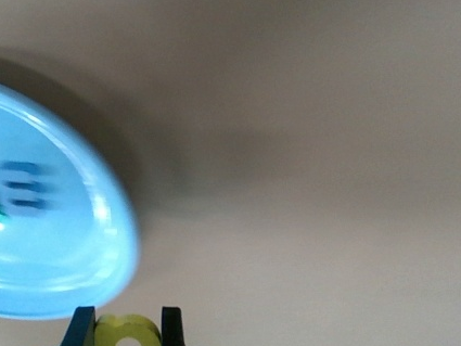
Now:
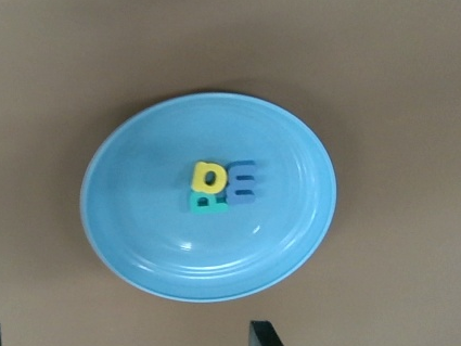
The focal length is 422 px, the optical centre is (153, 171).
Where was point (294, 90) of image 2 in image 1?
[83, 84]
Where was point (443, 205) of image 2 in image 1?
[305, 265]
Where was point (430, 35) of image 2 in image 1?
[290, 36]
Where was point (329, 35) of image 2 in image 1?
[126, 8]
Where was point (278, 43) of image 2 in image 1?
[46, 9]
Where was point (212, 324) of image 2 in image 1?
[29, 330]
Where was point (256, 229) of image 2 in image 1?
[53, 250]
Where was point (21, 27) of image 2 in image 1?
out of view
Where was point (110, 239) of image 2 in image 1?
out of view
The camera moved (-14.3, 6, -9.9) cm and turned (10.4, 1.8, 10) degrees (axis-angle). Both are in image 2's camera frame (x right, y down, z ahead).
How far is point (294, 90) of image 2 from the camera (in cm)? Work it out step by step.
In image 1: (83, 84)
Lens distortion: small
Corrected for the turn = (83, 84) rotated by (-10.4, -1.8, -10) degrees = (63, 176)
Shift in x = 63 - 294 = -231 px
Pixels from centre = 63 - 153 = -90 px
Depth = (focal length × move right - pixels from centre × move ahead) / shift = (422 × (-14.3) - (-90) × (-9.9)) / (-231) = (-6034.6 - 891) / (-231) = -6925.6 / (-231) = 30.0 cm
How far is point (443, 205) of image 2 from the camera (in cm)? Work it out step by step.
In image 1: (305, 265)
Lens distortion: small
Corrected for the turn = (305, 265) rotated by (-10.4, -1.8, -10) degrees = (319, 319)
Shift in x = 319 - 443 = -124 px
Pixels from centre = 319 - 153 = 166 px
Depth = (focal length × move right - pixels from centre × move ahead) / shift = (422 × (-14.3) - 166 × (-9.9)) / (-124) = (-6034.6 - (-1643.4)) / (-124) = -4391.2 / (-124) = 35.4 cm
